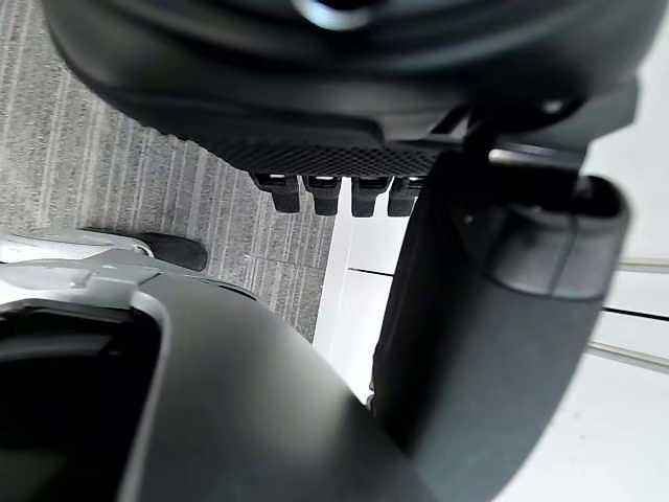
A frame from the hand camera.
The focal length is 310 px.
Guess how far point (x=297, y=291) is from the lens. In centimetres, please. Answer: About 63.0 centimeters.
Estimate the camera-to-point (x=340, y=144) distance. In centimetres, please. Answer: About 6.7 centimeters.
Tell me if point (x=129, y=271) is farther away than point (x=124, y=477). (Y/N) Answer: Y.
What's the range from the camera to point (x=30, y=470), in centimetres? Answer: About 6.1 centimeters.
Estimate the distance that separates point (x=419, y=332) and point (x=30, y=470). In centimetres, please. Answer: About 8.3 centimeters.
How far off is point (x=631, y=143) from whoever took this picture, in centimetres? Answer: About 23.1 centimeters.
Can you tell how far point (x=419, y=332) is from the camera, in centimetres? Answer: About 5.0 centimeters.
